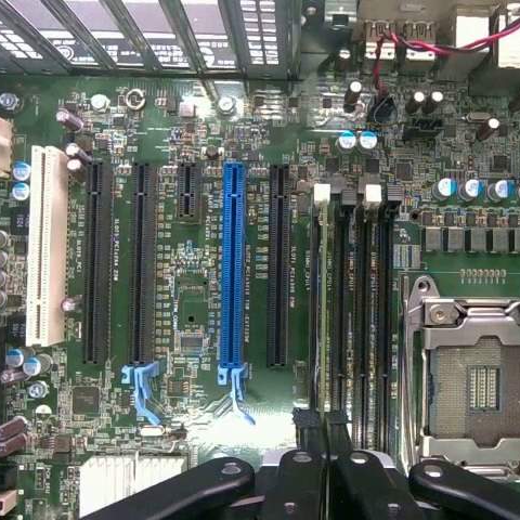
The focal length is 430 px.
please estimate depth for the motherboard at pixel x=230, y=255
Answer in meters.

Looks like 0.191 m.

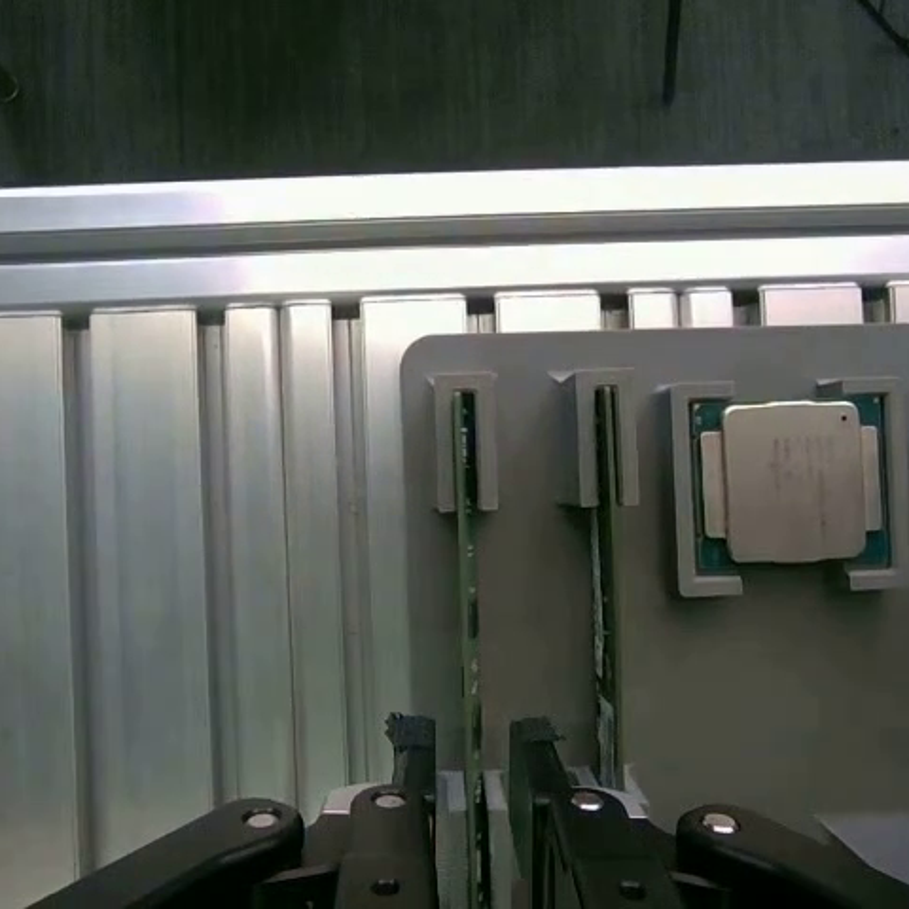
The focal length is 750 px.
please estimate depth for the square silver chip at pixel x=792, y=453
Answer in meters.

Looks like 0.199 m.

